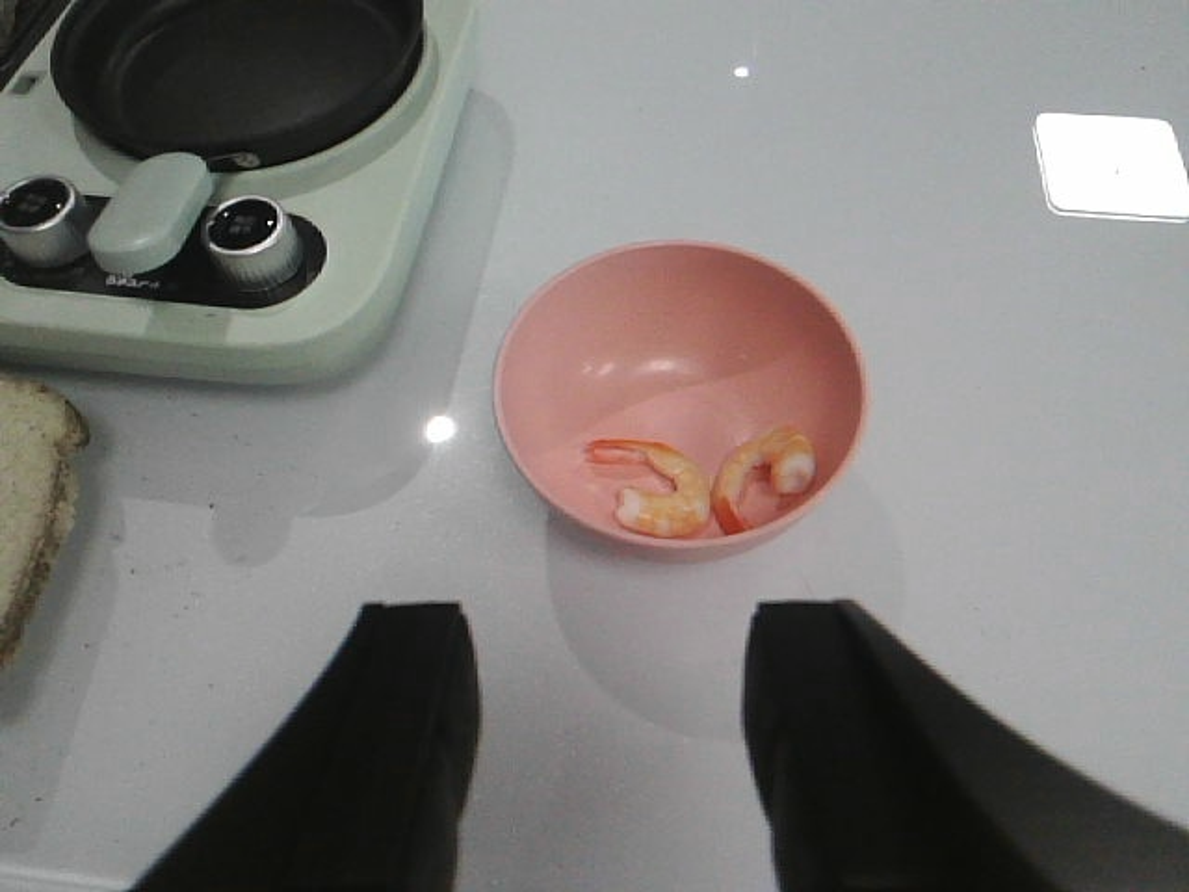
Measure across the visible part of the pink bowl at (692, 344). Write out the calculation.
Real size ≈ 13.1 cm
Edges: (495, 396), (864, 396)
Size in pixels = 864 - 495 = 369 px
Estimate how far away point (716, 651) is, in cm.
32.9
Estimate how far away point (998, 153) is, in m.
0.463
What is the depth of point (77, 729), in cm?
32.3
